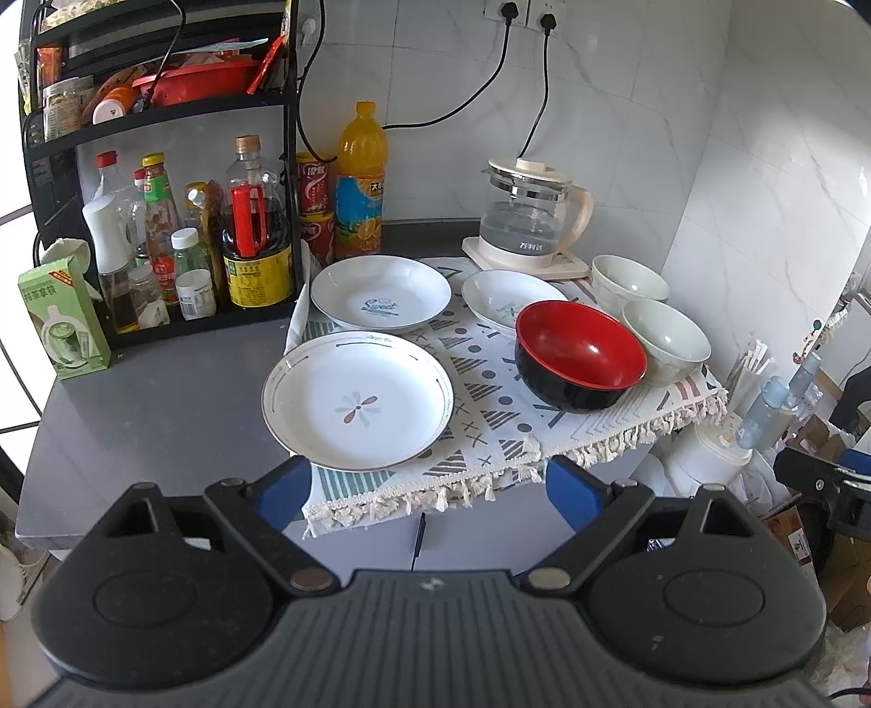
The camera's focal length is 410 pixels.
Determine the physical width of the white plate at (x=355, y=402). 20 cm
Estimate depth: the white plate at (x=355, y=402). 44 cm
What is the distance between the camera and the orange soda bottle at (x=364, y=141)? 55 cm
